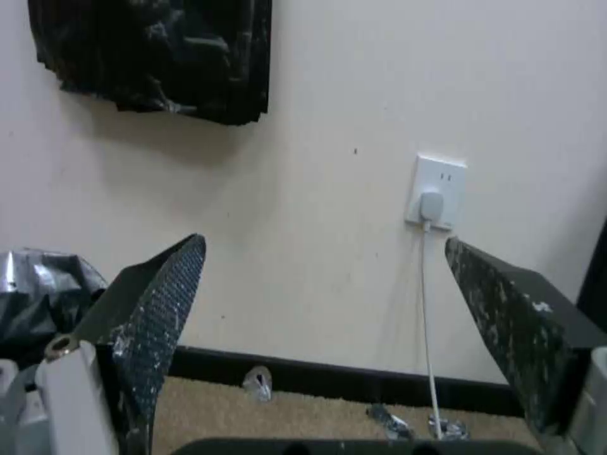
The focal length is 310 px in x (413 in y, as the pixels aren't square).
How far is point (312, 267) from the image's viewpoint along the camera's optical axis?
56.6 cm

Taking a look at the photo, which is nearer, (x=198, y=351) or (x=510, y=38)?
(x=510, y=38)

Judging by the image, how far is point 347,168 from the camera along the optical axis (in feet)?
1.656

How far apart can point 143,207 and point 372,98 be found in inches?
16.03

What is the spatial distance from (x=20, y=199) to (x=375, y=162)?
60.2 centimetres

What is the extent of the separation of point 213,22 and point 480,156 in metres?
0.428

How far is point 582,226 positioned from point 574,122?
5.79 inches

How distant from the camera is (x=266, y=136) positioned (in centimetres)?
49.4

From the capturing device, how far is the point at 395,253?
0.553 m

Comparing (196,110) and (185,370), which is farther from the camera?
(185,370)

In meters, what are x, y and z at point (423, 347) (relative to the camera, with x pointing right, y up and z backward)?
(0.242, -0.178, -0.620)

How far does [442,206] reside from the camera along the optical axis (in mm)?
520

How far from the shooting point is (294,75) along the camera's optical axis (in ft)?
1.512

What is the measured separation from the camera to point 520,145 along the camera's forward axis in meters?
0.490

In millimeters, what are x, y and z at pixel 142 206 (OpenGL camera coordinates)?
(-280, 30, -532)

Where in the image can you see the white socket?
(439, 188)

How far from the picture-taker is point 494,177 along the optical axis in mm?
506
